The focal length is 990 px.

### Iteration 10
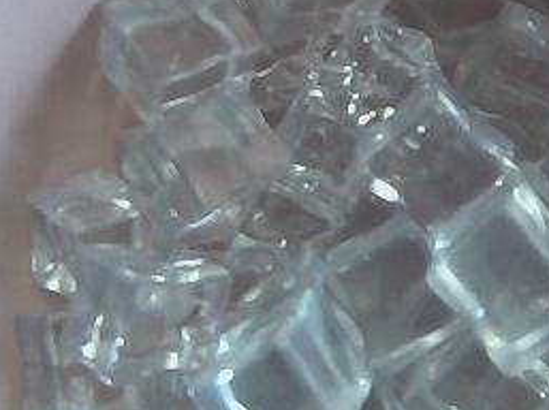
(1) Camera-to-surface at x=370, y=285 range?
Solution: 8 inches.
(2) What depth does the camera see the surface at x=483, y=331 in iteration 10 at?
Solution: 7 inches.
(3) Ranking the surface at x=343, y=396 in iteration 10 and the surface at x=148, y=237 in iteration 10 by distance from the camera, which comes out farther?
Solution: The surface at x=148, y=237 in iteration 10.

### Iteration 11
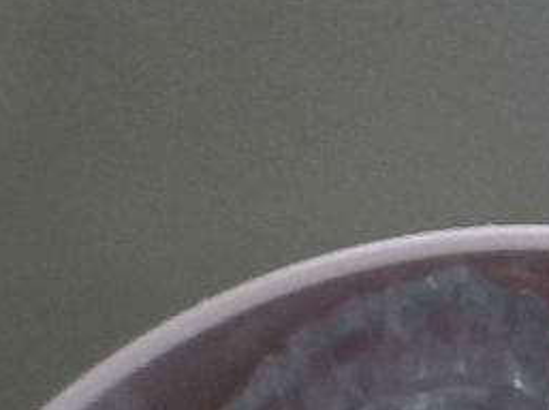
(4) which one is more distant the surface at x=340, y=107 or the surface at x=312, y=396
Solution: The surface at x=340, y=107.
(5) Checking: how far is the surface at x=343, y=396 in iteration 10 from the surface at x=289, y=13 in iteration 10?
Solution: 3 inches.
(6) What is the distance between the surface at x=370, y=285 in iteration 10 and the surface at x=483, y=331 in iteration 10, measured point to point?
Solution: 1 inch.
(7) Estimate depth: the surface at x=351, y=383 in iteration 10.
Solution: 7 inches.
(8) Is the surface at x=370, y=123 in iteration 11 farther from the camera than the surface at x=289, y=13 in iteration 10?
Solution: Yes.
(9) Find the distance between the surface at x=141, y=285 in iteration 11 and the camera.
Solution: 9 inches.
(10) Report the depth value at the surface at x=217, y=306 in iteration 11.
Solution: 5 inches.
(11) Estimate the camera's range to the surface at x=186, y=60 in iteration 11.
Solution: 9 inches.
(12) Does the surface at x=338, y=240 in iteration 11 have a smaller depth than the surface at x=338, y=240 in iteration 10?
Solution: No.
